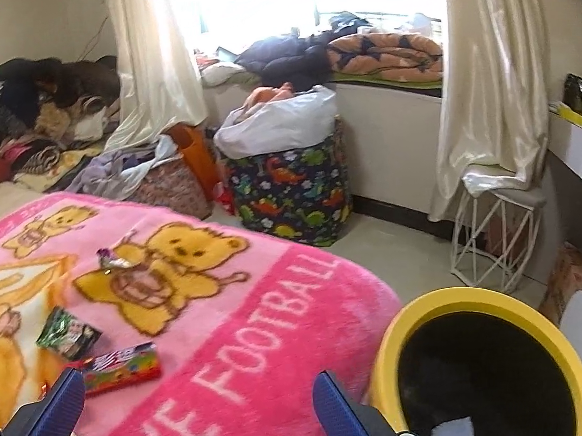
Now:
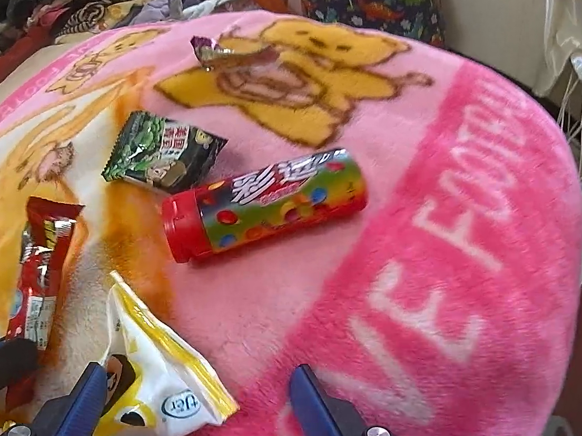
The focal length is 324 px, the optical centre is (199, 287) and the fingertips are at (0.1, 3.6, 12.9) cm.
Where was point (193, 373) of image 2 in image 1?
out of view
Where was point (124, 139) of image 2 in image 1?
[50, 322]
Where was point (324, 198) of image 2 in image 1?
[136, 369]
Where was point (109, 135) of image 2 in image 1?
[42, 314]
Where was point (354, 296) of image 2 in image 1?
[146, 414]
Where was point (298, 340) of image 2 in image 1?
[116, 432]
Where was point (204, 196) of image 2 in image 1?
[82, 365]
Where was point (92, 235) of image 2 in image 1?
[28, 376]
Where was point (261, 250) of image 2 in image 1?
[106, 393]
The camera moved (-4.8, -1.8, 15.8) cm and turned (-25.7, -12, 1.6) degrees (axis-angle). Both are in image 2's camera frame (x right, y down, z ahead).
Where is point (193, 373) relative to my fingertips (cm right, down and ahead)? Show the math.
Same point in image 1: out of view, so can't triangulate
Estimated depth ≈ 10.9 cm
Right of the camera = (x - centre x) × depth / focal length = (193 - 199) × 10.9 / 324 = -0.2 cm
Down from the camera = (y - centre y) × depth / focal length = (373 - 287) × 10.9 / 324 = 2.9 cm
Offset = (right, down, depth) - fingertips = (-0.2, 2.9, 10.9) - (0.1, 3.6, 12.9) = (-0.3, -0.7, -2.0) cm
Between the fingers? maybe
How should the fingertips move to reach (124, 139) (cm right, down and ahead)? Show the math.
Same point in image 1: (50, 322)
Lens distortion: too large to triangulate
Estimated depth ≈ 19.0 cm
Right of the camera ≈ -4.9 cm
Down from the camera ≈ -9.6 cm
Offset = (right, down, depth) - fingertips = (-4.9, -9.6, 19.0) - (0.1, 3.6, 12.9) = (-5.0, -13.2, 6.1) cm
Between the fingers? no
